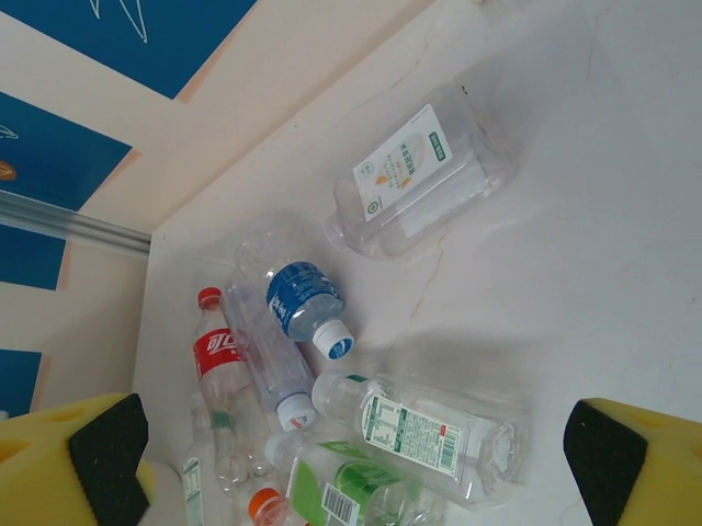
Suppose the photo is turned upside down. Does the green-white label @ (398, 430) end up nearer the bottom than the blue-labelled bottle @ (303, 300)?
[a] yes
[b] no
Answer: b
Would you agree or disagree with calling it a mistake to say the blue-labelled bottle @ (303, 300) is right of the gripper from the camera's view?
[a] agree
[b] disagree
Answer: a
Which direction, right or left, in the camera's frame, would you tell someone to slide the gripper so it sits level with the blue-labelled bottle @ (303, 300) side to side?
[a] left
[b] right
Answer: a
